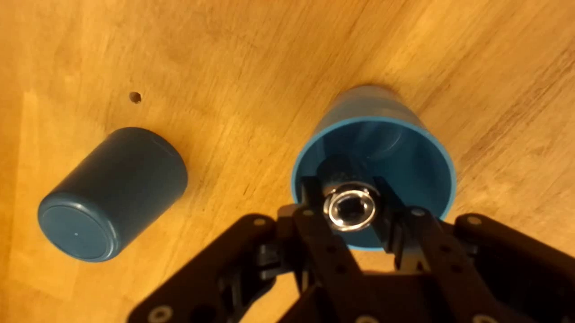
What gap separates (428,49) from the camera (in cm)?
20.2

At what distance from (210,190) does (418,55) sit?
7.46 inches

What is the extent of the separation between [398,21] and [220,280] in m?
0.179

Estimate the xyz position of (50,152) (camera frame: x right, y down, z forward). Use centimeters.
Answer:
(-20.9, -1.0, 29.0)

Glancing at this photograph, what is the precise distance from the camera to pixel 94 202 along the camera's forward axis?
202 mm

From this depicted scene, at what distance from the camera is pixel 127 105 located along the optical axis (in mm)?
254

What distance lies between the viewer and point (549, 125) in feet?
0.697

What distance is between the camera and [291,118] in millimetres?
238

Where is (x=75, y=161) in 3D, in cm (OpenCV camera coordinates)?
(-18.8, -0.2, 29.0)

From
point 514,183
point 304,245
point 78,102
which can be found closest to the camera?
point 304,245

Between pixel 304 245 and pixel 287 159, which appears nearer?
pixel 304 245

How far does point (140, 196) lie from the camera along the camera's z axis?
22.9cm

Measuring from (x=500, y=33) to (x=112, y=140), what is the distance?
0.269m

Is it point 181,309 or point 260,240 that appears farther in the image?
point 260,240

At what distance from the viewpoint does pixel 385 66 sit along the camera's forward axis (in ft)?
0.692

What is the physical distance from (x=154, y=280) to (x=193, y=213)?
0.114 metres

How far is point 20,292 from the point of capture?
40.6cm

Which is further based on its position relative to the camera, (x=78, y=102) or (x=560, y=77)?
(x=78, y=102)

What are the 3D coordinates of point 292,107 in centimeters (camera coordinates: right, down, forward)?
(0.3, -3.9, 23.4)

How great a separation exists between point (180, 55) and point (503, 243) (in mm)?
214

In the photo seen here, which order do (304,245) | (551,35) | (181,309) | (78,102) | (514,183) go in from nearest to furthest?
(181,309), (304,245), (551,35), (514,183), (78,102)

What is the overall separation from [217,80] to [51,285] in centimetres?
34.5

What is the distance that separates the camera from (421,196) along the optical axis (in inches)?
7.34
